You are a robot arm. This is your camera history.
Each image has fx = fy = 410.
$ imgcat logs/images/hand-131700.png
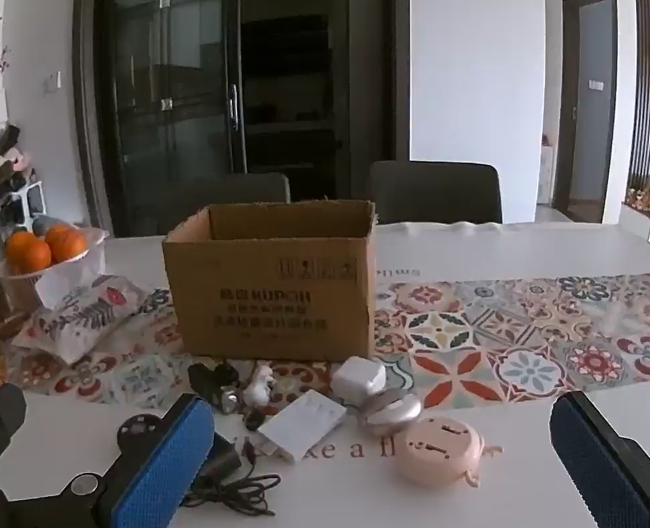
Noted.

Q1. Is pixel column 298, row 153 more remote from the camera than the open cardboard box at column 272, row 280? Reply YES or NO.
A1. YES.

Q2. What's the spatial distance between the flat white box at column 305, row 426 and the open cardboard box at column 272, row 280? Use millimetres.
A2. 150

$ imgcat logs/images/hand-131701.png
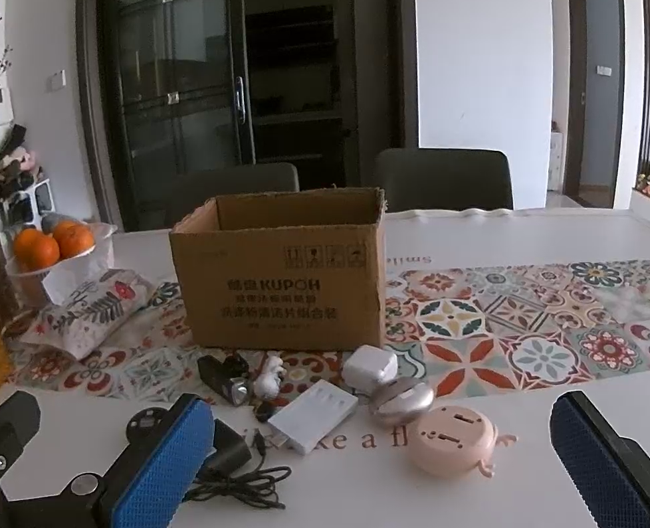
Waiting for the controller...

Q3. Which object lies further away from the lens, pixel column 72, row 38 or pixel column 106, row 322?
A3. pixel column 72, row 38

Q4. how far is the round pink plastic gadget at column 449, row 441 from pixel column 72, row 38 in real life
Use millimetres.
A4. 2191

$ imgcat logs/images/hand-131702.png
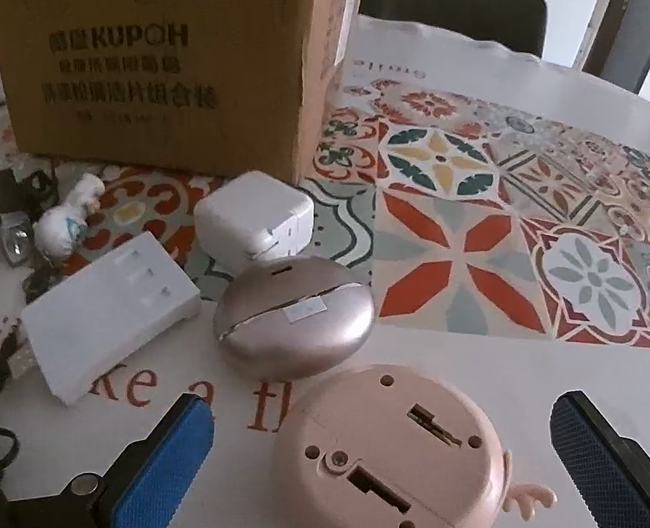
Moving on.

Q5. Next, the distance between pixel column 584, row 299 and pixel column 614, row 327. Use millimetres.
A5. 24

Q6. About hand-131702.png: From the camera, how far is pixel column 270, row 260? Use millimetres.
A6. 172

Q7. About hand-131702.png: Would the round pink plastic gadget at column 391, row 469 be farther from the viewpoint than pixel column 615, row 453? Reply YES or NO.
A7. YES.

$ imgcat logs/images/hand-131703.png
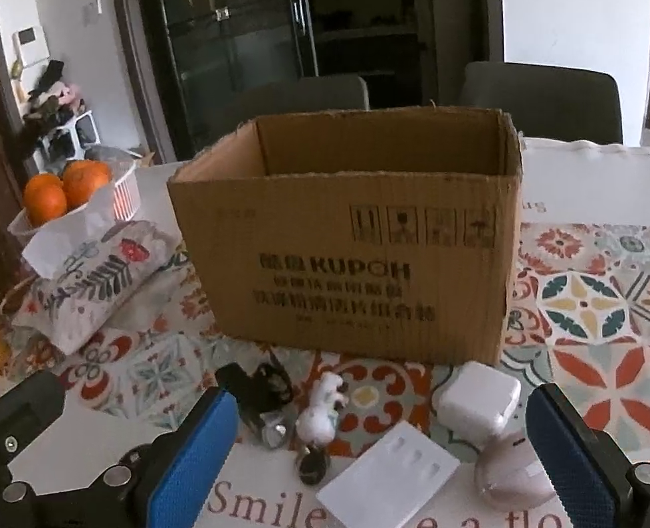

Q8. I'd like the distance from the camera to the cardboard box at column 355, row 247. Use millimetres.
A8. 243

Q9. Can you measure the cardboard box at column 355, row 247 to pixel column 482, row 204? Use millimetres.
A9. 79

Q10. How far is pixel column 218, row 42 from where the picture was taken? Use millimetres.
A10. 1538

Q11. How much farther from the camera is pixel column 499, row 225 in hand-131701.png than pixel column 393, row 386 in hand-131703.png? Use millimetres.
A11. 495

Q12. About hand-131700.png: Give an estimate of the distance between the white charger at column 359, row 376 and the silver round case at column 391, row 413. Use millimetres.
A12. 58

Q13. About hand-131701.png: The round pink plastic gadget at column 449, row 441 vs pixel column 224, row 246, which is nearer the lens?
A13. round pink plastic gadget at column 449, row 441

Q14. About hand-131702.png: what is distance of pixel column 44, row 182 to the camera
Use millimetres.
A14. 202

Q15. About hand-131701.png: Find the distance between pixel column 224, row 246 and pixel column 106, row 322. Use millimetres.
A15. 244

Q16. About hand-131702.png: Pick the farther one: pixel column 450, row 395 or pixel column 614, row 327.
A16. pixel column 614, row 327

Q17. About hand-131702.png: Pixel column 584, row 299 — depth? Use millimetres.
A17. 194

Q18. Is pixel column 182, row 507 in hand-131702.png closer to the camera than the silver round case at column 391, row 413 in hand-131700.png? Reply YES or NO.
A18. YES.

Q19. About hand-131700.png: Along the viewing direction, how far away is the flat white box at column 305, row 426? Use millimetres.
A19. 350

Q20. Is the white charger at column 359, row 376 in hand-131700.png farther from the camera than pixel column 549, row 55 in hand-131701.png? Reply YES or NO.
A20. NO.

